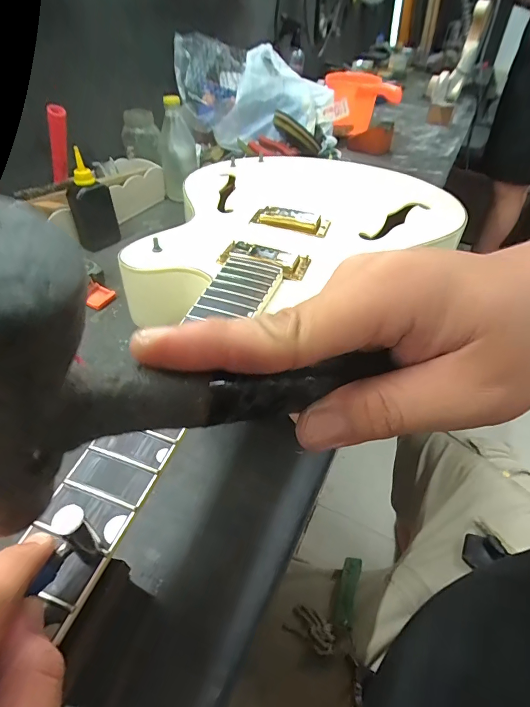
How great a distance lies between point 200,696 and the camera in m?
0.241

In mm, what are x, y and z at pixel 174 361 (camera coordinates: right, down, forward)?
(-28, 2, 117)

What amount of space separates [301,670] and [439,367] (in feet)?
1.331

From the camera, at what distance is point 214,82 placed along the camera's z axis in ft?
2.807

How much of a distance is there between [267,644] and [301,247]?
1.459 feet

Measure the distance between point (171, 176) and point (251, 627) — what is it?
2.441ft

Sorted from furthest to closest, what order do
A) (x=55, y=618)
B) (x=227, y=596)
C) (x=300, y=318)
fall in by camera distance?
(x=227, y=596)
(x=55, y=618)
(x=300, y=318)

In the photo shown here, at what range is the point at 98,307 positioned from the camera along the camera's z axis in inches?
20.04

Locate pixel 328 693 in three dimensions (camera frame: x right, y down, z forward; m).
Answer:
(0.062, 0.330, 0.373)

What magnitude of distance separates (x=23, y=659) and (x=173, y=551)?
16.4 centimetres

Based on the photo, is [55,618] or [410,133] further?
[410,133]

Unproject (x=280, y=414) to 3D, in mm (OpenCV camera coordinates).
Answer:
(6, 22, 139)

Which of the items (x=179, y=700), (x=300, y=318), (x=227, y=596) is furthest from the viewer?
(x=227, y=596)

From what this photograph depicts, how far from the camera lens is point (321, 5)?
55.04 inches

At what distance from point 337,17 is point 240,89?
2.896 feet

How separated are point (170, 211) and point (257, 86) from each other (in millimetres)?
375

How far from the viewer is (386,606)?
42.5cm

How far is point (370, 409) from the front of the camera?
5.36 inches

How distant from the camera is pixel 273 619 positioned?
42.9 cm

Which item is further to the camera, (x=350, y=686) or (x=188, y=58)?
(x=188, y=58)

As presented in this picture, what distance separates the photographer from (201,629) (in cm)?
26.6

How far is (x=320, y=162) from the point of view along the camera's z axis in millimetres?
676

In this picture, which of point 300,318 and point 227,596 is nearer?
point 300,318
